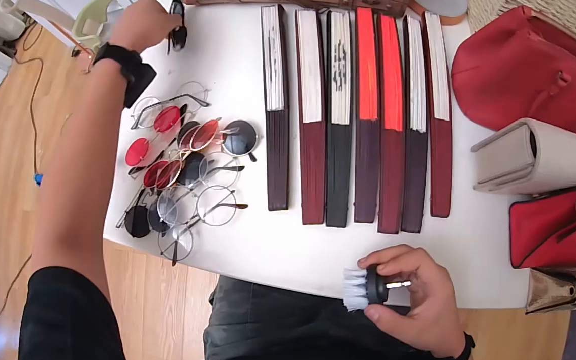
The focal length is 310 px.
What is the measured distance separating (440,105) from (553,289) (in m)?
0.299

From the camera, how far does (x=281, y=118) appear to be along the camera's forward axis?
40.7 cm

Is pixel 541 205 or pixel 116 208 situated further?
pixel 116 208

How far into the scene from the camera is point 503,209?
0.356 metres

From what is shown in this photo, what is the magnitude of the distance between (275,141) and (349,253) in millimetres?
170

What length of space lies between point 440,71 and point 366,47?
11.3 centimetres

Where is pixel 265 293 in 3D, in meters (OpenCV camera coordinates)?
(-0.036, 0.186, 0.484)

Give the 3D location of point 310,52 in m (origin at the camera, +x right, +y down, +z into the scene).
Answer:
(0.034, -0.182, 0.416)

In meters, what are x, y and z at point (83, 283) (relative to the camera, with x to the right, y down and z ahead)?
(-0.195, 0.094, 0.235)

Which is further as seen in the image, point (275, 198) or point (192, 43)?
point (192, 43)

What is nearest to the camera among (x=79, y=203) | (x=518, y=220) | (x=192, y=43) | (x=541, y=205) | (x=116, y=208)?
(x=79, y=203)

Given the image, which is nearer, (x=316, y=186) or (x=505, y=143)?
(x=505, y=143)

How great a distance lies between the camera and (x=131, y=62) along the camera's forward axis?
1.090 feet

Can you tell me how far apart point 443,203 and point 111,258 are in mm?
1207

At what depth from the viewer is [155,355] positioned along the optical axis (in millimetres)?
1006

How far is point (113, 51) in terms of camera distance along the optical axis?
0.315m

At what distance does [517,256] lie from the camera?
0.323 metres

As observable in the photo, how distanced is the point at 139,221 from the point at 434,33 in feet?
1.717

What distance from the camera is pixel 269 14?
17.14 inches

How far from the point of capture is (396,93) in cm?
39.2

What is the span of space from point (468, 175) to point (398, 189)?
10.9 centimetres

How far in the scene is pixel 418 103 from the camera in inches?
15.29

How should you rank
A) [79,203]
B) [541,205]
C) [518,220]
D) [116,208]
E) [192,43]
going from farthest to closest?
[192,43] → [116,208] → [518,220] → [541,205] → [79,203]
